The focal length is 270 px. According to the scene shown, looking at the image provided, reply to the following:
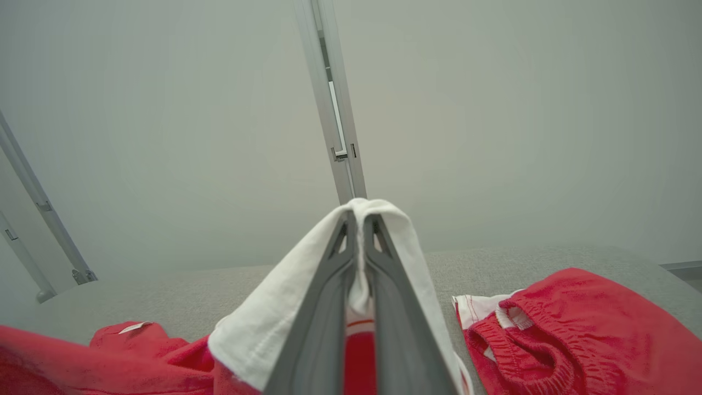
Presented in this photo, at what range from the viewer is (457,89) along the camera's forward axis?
456 millimetres

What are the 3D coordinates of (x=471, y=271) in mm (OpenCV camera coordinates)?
(152, 96, 342)

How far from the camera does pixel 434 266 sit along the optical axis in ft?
1.205

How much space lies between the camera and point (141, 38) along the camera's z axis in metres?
0.493

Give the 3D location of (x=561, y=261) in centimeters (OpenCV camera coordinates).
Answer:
(26.8, 8.4, 34.1)

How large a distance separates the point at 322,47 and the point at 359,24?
7.1 centimetres

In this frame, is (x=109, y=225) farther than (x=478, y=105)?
Yes

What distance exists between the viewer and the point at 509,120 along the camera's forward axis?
46.3cm

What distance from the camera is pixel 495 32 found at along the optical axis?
41.5 centimetres

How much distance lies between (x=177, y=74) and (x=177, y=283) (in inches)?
15.29

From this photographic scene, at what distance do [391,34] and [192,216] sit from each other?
588mm

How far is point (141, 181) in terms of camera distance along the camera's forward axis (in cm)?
63.4

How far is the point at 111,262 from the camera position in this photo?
0.769m

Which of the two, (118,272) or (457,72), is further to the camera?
(118,272)

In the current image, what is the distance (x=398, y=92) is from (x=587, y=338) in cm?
41.0

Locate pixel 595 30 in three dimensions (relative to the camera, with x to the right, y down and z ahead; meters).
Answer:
(0.370, -0.251, 0.394)

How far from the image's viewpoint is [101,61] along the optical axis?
51.9 cm

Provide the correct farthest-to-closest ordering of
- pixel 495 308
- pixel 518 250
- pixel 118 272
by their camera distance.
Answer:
pixel 118 272 > pixel 518 250 > pixel 495 308

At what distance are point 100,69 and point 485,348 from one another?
0.793 m

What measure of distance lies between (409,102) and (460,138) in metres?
0.112

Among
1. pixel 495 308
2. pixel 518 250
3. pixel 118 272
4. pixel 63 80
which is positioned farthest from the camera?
pixel 118 272

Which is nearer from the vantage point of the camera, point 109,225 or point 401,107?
point 401,107

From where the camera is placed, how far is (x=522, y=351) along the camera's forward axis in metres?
0.194
